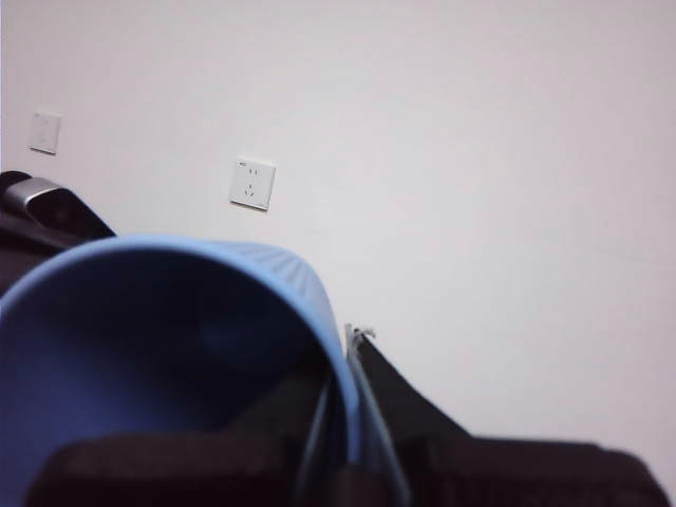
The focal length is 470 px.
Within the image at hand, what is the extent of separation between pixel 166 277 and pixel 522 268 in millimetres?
712

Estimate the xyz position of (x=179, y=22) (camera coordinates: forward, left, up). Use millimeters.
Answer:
(931, 325, 446)

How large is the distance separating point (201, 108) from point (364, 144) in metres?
0.339

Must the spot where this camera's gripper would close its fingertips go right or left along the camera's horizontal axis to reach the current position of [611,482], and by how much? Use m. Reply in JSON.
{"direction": "right", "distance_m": 0.030}

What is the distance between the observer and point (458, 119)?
0.815 meters

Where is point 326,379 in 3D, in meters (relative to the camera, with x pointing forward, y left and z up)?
(0.102, 0.004, -0.027)

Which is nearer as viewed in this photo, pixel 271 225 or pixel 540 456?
pixel 540 456

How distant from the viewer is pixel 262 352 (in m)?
0.222

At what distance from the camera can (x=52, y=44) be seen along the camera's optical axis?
1006 mm

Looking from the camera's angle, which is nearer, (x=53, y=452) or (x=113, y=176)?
(x=53, y=452)

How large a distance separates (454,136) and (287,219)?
1.105 feet

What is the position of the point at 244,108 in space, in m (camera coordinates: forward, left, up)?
(0.914, 0.195, 0.276)

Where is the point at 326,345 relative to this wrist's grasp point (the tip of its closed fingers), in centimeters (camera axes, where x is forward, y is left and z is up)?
(-3.4, 0.4, 0.6)

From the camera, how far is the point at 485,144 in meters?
0.805

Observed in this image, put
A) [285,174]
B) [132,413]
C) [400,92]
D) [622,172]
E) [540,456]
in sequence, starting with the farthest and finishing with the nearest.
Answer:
[285,174] > [400,92] > [622,172] > [132,413] > [540,456]

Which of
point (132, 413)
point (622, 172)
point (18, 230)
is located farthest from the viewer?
point (622, 172)

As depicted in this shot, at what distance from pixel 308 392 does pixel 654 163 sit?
826 mm

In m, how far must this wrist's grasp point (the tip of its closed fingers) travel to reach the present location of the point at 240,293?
0.096

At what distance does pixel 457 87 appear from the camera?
81.4 cm

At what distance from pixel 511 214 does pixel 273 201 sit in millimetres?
432

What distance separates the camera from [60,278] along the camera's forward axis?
11.8cm

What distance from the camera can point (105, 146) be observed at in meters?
1.004

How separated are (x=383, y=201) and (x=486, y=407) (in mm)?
397

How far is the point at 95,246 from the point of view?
0.114 m

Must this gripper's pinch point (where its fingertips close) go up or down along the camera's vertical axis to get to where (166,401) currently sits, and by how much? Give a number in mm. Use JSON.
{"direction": "down", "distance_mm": 27}

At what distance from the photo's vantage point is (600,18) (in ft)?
2.484

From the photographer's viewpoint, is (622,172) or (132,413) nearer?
(132,413)
